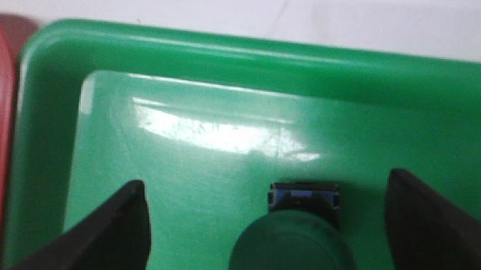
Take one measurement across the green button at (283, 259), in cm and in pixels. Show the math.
Actual span ≈ 3.7 cm
Edge pixels: (231, 259), (353, 259)
Span in pixels = 353 - 231 = 122 px
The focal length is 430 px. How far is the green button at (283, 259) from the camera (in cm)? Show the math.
Distance = focal length · actual span / span in pixels = 430 · 3.7 / 122 = 13.0 cm
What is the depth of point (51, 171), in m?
0.210
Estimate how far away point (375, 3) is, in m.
0.203
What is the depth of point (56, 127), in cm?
21.2
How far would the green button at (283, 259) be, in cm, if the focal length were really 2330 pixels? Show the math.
Distance = focal length · actual span / span in pixels = 2330 · 3.7 / 122 = 70.7 cm
